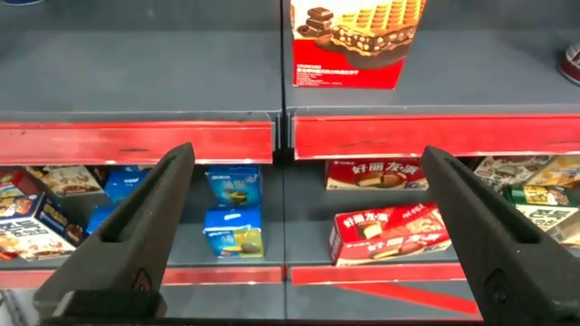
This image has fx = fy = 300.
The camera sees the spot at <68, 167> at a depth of 591 mm.
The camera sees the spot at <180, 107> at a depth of 270 mm.
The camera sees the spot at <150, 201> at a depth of 90 mm.
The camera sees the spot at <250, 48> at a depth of 332 mm.
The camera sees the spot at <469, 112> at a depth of 278 mm.
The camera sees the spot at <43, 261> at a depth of 581 mm.
